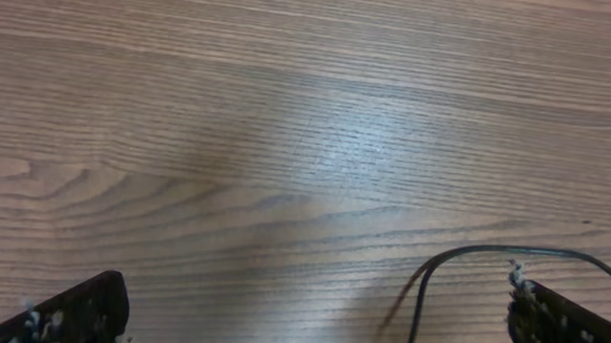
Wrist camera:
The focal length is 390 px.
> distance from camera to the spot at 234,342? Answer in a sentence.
The spot at 234,342 has a depth from the camera of 11.6 inches.
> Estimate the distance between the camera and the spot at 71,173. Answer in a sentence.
Along the camera's viewing axis, the spot at 71,173 is 11.3 inches out.
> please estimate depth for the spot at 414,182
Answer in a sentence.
The distance from the camera to the spot at 414,182 comes out to 11.8 inches.
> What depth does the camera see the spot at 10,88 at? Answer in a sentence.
Measured from the camera, the spot at 10,88 is 11.2 inches away.
